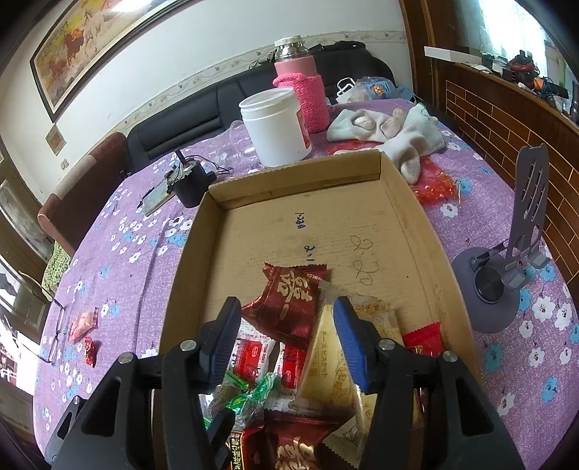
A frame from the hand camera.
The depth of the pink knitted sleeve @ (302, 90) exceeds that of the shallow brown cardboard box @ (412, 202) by 14.2 cm.
